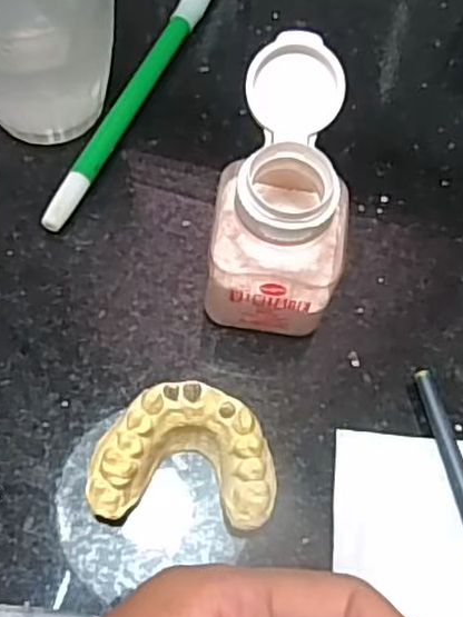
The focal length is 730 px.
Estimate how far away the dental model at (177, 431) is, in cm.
22.5
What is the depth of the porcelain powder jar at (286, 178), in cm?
23.7
